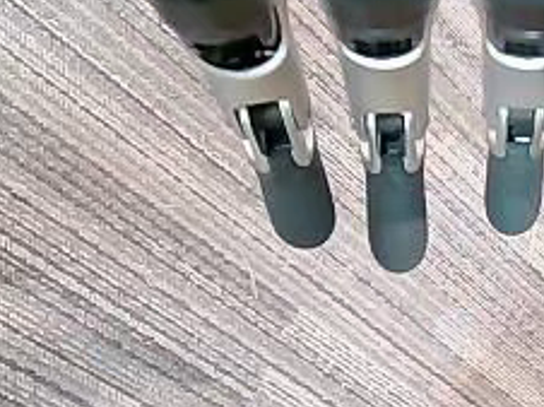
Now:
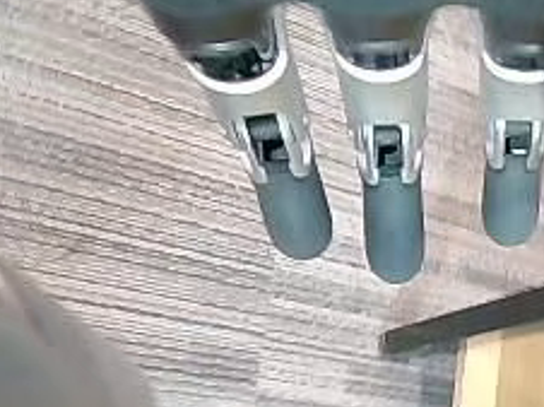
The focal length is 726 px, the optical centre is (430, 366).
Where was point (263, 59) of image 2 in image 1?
on the gripper
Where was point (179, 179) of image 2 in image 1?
[184, 244]
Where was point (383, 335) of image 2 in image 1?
out of view
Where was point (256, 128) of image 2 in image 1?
on the gripper
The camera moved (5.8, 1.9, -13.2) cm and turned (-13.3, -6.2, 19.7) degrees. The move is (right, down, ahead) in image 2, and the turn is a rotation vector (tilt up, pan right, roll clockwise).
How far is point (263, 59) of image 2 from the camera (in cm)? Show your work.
Match in image 1: it moves with the camera, so can't triangulate
Depth ≈ 12.2 cm
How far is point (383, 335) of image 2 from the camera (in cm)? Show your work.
Match in image 1: out of view, so can't triangulate
Depth ≈ 60.2 cm
